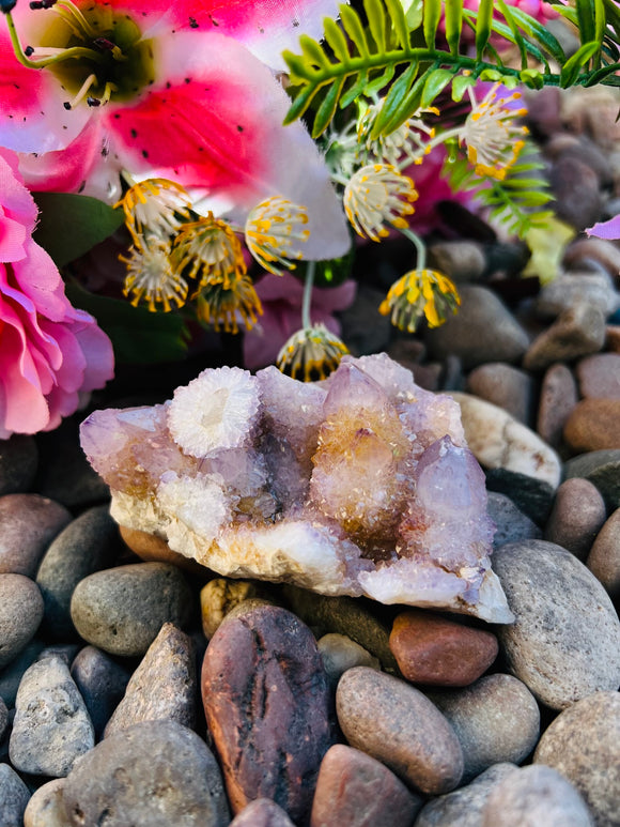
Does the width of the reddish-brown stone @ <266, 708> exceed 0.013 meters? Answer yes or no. yes
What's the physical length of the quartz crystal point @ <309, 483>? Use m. 0.089 meters
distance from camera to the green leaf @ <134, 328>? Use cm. 30.9 centimeters
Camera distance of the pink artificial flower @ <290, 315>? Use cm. 33.6 centimeters
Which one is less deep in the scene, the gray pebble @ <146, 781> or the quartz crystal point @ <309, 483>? the gray pebble
